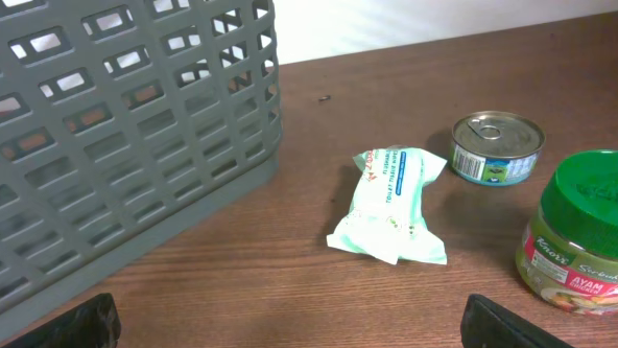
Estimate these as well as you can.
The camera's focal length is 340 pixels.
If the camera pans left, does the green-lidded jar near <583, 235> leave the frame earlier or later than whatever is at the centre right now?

earlier

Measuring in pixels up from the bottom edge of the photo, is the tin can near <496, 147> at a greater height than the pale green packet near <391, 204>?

yes

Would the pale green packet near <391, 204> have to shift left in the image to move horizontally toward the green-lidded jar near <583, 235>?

no

